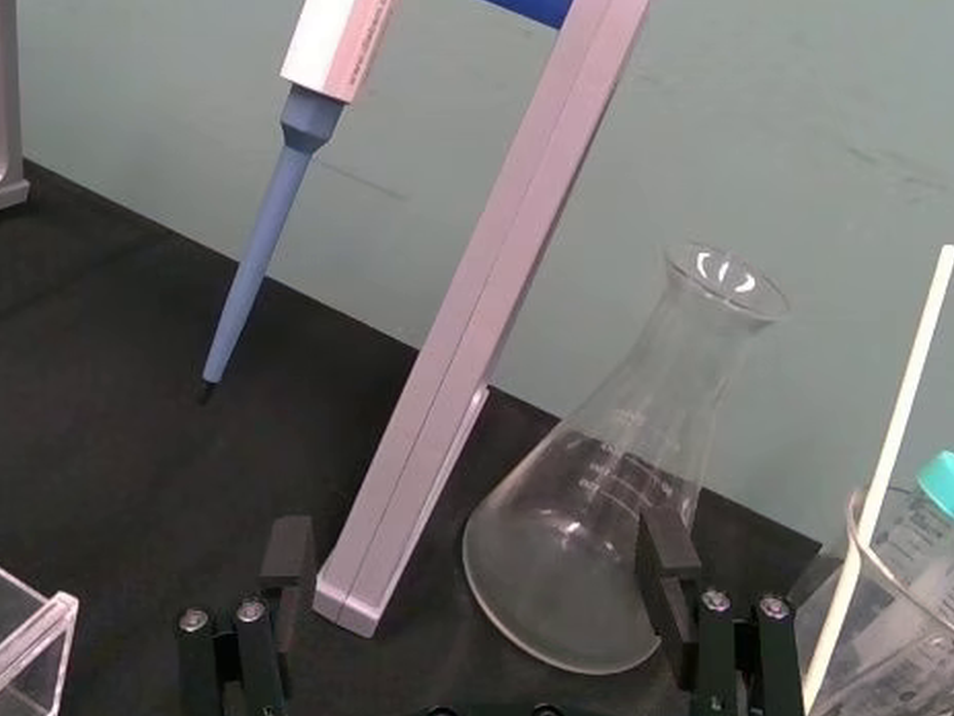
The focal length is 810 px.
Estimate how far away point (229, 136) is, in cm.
75.5
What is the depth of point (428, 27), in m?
0.66
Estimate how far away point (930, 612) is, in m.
0.23
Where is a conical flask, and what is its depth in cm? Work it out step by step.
Position in the image: (554, 533)
Opposite edges: (534, 655), (694, 245)
Apparent size = √((694 − 534)² + (655 − 245)²) = 440 px
Physical size ≈ 15.5 cm
Distance from the camera = focal length × physical size ÷ apparent size = 810 × 15.5 ÷ 440 = 28.5 cm
